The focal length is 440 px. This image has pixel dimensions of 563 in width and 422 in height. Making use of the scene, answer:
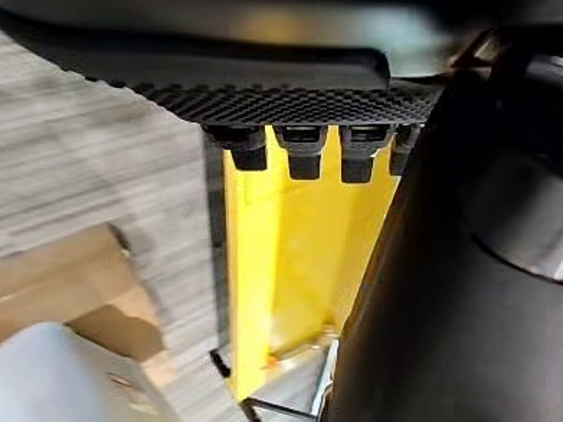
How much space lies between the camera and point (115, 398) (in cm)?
72.7

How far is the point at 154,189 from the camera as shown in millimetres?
956

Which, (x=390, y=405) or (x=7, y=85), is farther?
(x=7, y=85)

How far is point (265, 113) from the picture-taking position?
9.2cm

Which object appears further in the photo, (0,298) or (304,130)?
(0,298)

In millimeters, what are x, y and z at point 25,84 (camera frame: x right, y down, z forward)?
(-378, -188, 701)

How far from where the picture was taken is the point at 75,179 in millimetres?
849

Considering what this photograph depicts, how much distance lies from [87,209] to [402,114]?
0.912m

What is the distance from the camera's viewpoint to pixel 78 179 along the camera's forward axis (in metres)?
0.850

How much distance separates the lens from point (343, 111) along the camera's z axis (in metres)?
0.086

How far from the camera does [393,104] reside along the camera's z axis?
0.251 ft

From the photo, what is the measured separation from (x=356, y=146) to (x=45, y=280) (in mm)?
849

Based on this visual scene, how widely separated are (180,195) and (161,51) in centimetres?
97.4

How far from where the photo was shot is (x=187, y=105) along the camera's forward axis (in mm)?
89

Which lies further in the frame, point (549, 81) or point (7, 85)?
point (7, 85)

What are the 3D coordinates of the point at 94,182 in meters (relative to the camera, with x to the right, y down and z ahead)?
(-0.349, -0.053, 0.871)

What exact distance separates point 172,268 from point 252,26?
3.806ft

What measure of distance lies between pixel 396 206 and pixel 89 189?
2.946 ft

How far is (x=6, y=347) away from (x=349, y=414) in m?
0.880

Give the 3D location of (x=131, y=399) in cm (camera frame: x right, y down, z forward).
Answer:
(-25.2, 32.2, 78.1)

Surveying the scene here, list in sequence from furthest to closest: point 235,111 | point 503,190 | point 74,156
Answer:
point 74,156, point 235,111, point 503,190

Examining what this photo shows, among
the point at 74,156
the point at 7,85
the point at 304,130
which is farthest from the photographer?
the point at 74,156

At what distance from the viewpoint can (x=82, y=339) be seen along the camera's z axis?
837 mm
